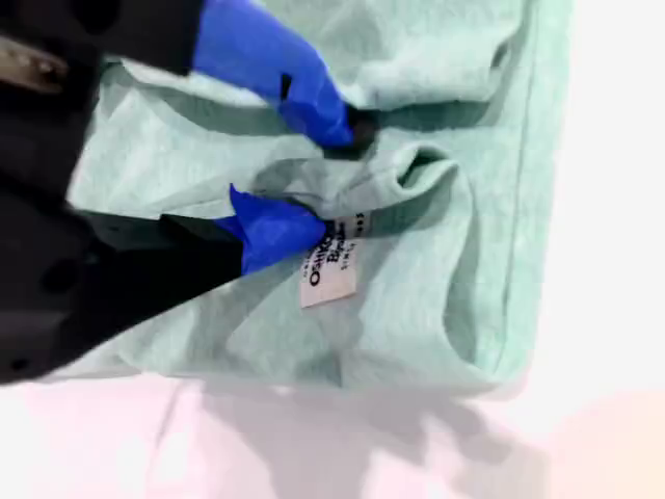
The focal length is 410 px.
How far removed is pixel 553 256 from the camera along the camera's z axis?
0.315 ft

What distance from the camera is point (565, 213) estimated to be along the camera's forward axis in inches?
3.79

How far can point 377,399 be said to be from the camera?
113 mm

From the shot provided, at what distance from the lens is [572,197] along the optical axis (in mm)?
97
